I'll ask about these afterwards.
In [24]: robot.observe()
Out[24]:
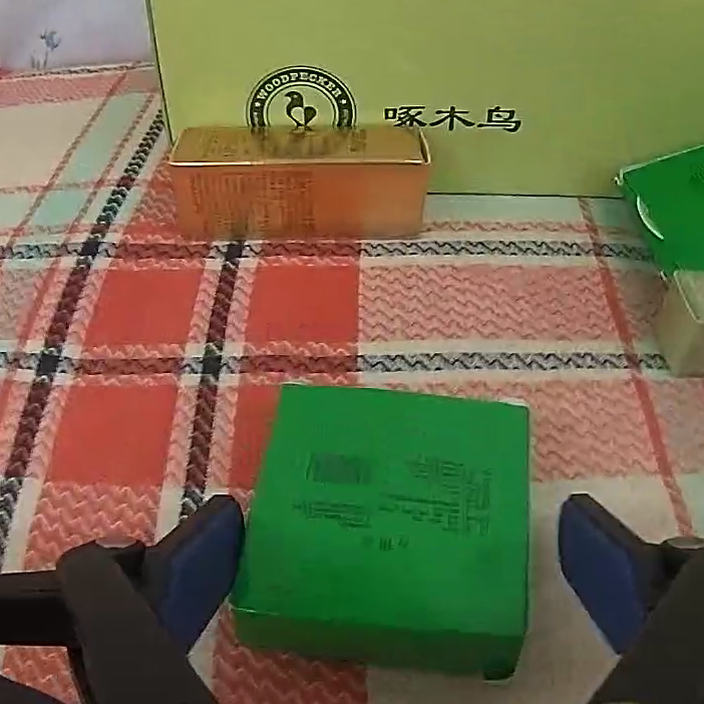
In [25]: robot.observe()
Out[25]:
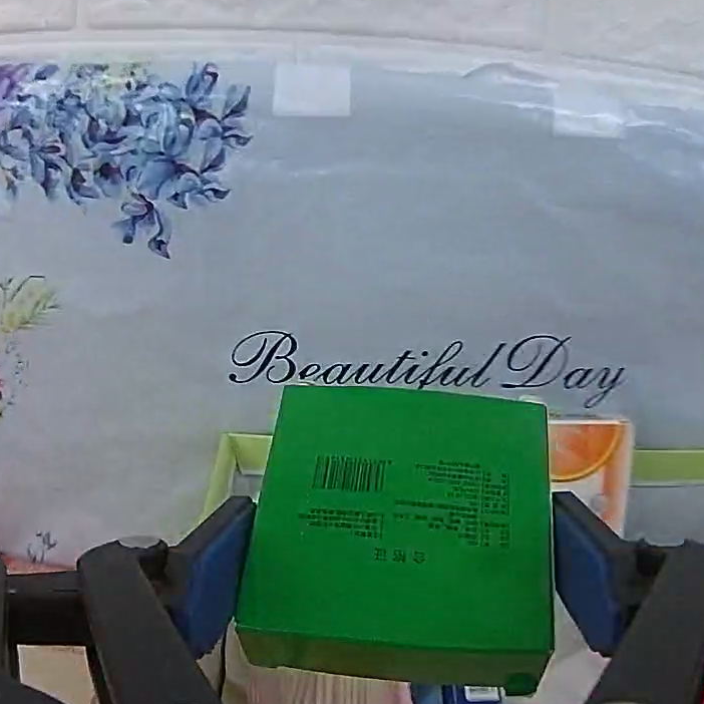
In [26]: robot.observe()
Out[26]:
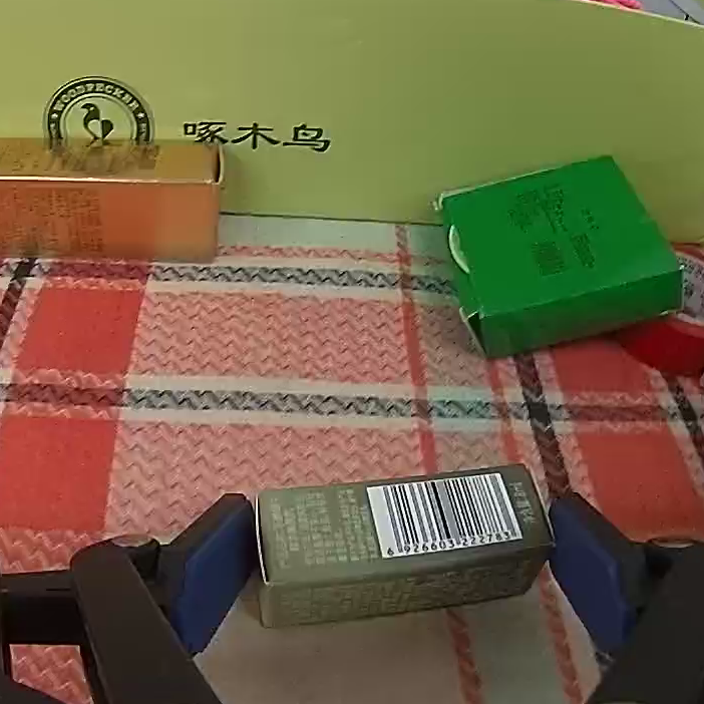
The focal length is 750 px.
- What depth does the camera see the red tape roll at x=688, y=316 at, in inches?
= 8.7
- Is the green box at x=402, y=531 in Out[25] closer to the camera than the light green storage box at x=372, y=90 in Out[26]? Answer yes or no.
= Yes
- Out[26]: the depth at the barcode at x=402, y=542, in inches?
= 5.3
